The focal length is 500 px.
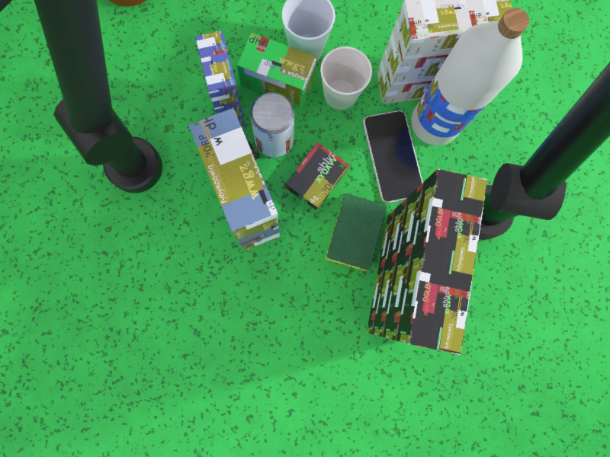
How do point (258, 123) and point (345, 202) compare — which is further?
point (345, 202)

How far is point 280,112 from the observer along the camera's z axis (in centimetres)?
74.1

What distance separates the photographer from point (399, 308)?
611mm

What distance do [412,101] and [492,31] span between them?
0.29m

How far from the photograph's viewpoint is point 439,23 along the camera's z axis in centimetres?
67.5

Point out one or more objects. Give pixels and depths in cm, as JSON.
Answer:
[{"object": "bottle", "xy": [470, 78], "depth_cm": 64.0}, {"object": "sponge", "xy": [356, 232], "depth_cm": 81.3}, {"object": "box", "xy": [429, 263], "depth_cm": 54.9}]

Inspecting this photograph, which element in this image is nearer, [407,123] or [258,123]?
[258,123]

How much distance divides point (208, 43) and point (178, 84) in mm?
186

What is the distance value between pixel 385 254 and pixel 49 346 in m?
0.55

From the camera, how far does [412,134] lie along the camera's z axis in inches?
34.30

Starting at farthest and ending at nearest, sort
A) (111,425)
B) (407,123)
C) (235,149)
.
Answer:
(407,123), (111,425), (235,149)

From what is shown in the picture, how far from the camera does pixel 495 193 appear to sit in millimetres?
705

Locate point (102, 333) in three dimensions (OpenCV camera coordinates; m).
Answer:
(-0.323, 0.169, 0.797)

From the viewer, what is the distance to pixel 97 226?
0.82 meters

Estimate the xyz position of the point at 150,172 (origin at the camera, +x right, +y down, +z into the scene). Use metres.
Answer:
(-0.250, -0.091, 0.807)

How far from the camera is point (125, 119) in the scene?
85.7cm

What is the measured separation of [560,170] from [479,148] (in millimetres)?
281

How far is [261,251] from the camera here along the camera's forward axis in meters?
0.83
